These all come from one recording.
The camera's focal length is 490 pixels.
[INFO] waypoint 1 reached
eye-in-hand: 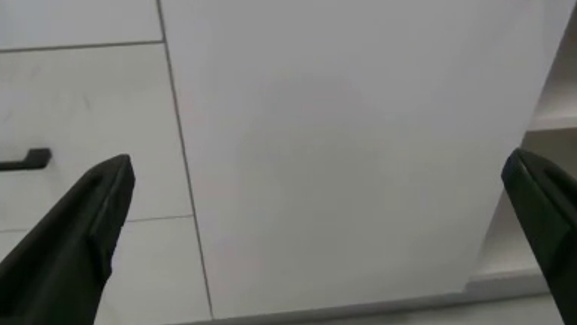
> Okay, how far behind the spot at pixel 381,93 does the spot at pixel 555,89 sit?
~11.8 cm
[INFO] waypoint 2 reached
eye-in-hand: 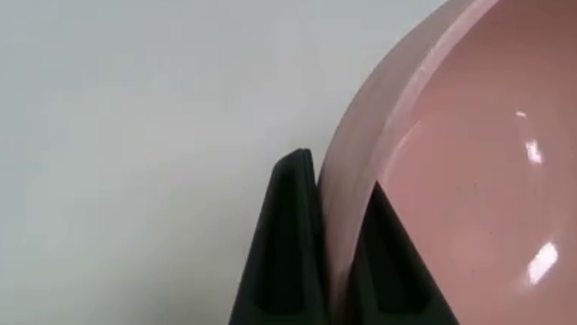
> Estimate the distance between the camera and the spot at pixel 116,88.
~33.2 cm
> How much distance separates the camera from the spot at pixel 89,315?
~24.3 cm
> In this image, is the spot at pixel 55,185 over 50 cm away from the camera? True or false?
false
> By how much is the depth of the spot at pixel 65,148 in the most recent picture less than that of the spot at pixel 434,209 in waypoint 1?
34.2 cm
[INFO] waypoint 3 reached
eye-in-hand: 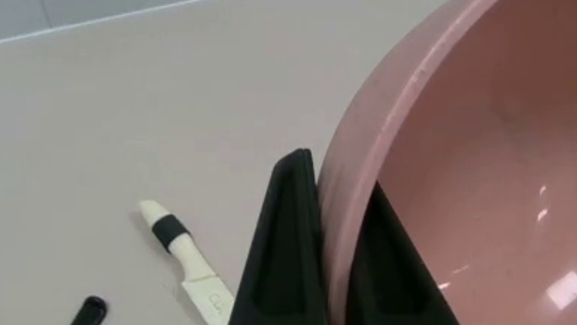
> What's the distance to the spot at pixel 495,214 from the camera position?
~15.1 cm
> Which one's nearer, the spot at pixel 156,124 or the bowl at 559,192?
the bowl at 559,192
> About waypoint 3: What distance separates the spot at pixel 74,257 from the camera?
~40.4 cm
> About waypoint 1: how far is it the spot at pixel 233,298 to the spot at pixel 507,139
~42.2 cm
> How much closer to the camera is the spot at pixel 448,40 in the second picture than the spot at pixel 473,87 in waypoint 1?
44.5 cm
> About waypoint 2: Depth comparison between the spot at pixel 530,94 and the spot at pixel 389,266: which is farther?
the spot at pixel 530,94
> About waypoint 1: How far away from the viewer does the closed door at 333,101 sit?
~51.9 cm
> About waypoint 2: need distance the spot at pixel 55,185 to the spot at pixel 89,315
~8.1 cm
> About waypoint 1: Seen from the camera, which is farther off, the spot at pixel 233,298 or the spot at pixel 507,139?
the spot at pixel 233,298
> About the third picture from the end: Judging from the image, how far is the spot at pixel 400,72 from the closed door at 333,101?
~7.4 cm
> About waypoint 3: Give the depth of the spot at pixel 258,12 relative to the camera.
~77.4 cm
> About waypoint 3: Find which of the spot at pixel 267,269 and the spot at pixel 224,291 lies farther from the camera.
the spot at pixel 224,291
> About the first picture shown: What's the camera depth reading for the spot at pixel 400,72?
~50.9 cm
